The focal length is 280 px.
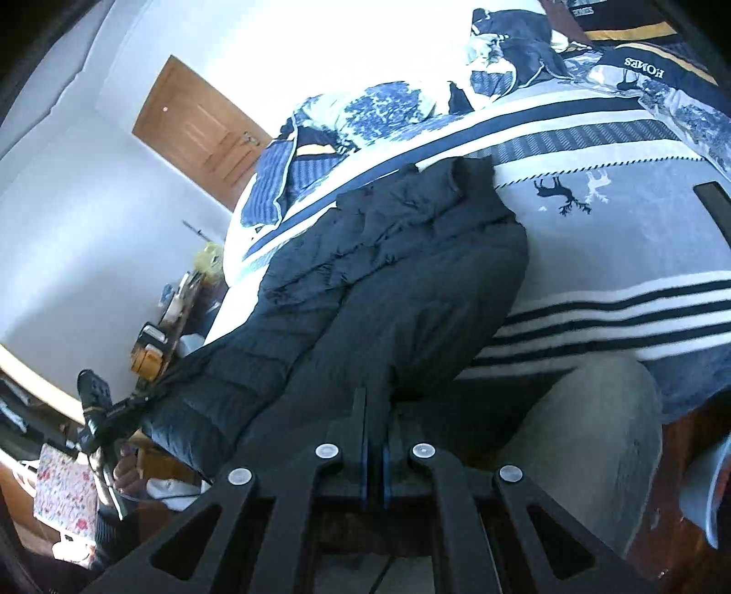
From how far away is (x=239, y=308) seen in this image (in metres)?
0.865

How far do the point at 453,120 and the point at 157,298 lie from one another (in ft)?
7.454

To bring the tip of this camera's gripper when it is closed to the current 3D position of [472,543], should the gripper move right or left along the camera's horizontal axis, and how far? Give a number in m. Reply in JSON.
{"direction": "right", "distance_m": 0.020}

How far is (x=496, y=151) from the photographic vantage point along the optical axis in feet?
1.504

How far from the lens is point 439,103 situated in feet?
2.208

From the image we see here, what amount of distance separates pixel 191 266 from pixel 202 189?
0.897m

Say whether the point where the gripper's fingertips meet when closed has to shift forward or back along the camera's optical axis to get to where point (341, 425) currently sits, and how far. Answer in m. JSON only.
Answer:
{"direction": "back", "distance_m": 0.035}

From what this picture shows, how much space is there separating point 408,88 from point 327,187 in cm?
46.8

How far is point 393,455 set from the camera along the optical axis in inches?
3.11

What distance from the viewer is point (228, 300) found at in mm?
1001

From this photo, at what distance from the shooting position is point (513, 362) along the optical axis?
0.275m

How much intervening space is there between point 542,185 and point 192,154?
2841mm

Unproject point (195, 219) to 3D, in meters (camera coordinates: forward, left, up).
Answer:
(2.180, 1.662, 0.988)

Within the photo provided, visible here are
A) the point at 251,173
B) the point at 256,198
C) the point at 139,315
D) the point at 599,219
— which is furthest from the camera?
the point at 251,173

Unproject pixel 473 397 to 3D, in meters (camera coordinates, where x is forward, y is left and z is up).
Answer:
(0.280, -0.110, -0.079)

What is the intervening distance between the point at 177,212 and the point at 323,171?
1.916 metres

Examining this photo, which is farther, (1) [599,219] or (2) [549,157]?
(2) [549,157]

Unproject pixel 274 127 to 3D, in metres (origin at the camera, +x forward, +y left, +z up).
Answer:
(1.756, 0.762, 1.565)

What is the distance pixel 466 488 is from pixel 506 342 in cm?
26.3

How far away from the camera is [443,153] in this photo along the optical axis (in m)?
0.574

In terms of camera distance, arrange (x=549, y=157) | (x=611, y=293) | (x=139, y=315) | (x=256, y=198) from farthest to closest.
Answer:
(x=139, y=315), (x=256, y=198), (x=549, y=157), (x=611, y=293)

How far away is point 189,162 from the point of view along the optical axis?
1971mm

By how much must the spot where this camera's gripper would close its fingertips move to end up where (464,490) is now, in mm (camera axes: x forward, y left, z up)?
(-70, -23, -6)

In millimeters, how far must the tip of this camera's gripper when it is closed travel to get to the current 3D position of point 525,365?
213

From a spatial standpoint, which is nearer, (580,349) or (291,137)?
(580,349)

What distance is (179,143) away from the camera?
1763 millimetres

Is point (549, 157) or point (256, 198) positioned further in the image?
point (256, 198)
